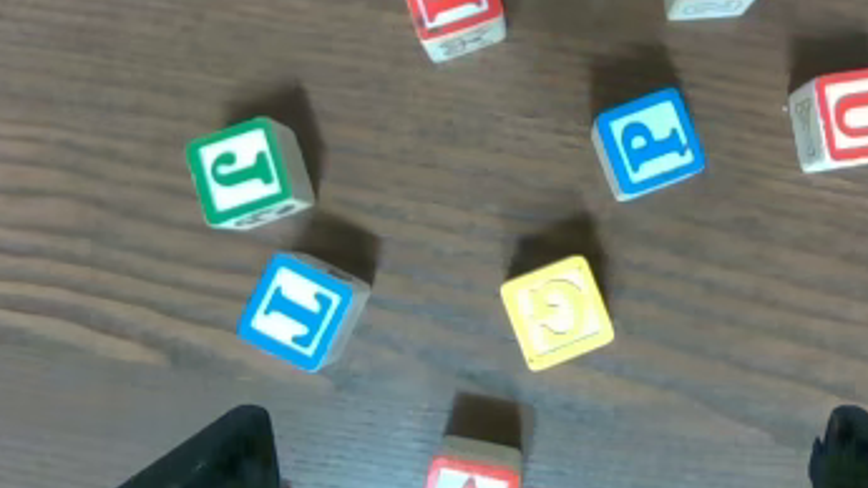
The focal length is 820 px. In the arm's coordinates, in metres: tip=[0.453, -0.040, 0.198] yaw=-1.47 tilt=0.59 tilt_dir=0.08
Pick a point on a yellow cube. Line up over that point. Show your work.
Yellow cube: pixel (552, 298)
Spot straight below the gripper: (525, 341)
Offset right in the picture ≈ 0.008 m
Offset up in the picture ≈ 0.014 m
Picture right, in the arm's axes = (cos(yaw), sin(yaw)) = (cos(-1.47), sin(-1.47)) = (0.101, -0.995)
Picture up, in the arm's axes = (-sin(yaw), cos(yaw)) = (0.995, 0.101)
Move = offset right · picture right + offset up · picture up = 0.008 · (0.101, -0.995) + 0.014 · (0.995, 0.101) = (0.015, -0.007) m
Goal = tip + move = (0.453, -0.040) + (0.015, -0.007) = (0.468, -0.047) m
Length of the move = √(0.015² + (-0.007)²) = 0.017 m
Lined up before moving (within 0.02 m)? 0.017 < 0.02, so yes
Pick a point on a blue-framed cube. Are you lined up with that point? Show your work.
Blue-framed cube: pixel (647, 142)
Spot straight below the gripper: (525, 341)
Offset right in the picture ≈ 0.040 m
Offset up in the picture ≈ 0.066 m
Picture right, in the arm's axes = (cos(yaw), sin(yaw)) = (cos(-1.47), sin(-1.47)) = (0.101, -0.995)
Picture up, in the arm's axes = (-sin(yaw), cos(yaw)) = (0.995, 0.101)
Move = offset right · picture right + offset up · picture up = 0.040 · (0.101, -0.995) + 0.066 · (0.995, 0.101) = (0.070, -0.033) m
Goal = tip + move = (0.453, -0.040) + (0.070, -0.033) = (0.523, -0.073) m
Length of the move = √(0.070² + (-0.033)²) = 0.077 m
Lined up (within 0.02 m)? 0.077 ≥ 0.02, so no
